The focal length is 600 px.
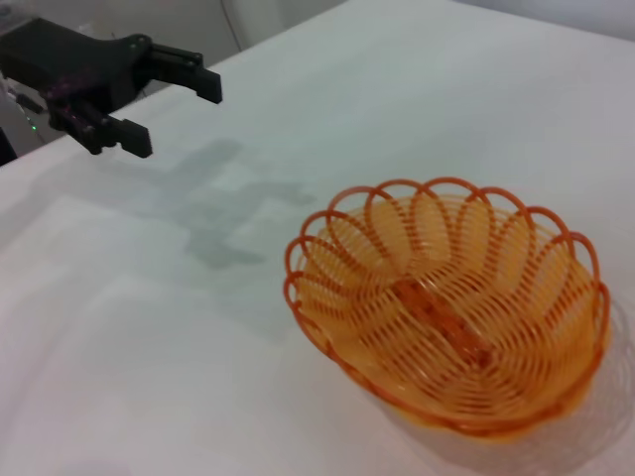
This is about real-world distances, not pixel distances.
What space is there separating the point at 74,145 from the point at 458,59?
43.4 centimetres

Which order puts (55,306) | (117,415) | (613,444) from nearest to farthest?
(613,444)
(117,415)
(55,306)

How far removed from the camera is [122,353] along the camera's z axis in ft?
1.322

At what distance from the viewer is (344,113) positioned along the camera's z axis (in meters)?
0.582

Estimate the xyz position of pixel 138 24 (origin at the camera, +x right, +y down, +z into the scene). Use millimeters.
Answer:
(-543, -630, 1773)

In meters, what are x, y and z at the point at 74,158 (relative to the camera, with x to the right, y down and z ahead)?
(-0.274, -0.090, 0.665)

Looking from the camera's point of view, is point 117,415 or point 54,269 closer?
point 117,415

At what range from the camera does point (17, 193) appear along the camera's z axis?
63.5cm

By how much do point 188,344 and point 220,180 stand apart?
19.5 centimetres

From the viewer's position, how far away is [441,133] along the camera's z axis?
0.509 metres

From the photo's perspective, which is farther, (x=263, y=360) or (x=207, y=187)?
(x=207, y=187)

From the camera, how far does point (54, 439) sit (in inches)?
14.20

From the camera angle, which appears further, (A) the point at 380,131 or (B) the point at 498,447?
(A) the point at 380,131

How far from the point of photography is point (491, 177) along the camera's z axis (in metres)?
0.445

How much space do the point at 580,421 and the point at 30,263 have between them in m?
0.448

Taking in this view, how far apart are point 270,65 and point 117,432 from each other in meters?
0.494

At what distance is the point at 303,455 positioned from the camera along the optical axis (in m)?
0.308

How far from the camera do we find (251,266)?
0.438 m

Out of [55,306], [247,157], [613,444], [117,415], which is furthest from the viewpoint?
[247,157]

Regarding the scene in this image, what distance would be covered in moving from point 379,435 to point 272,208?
0.233m

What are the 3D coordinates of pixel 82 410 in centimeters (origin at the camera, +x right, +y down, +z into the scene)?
(-14.9, 10.5, 37.3)

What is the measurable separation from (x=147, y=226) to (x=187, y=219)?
3.7 cm

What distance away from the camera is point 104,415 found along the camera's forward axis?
365 mm
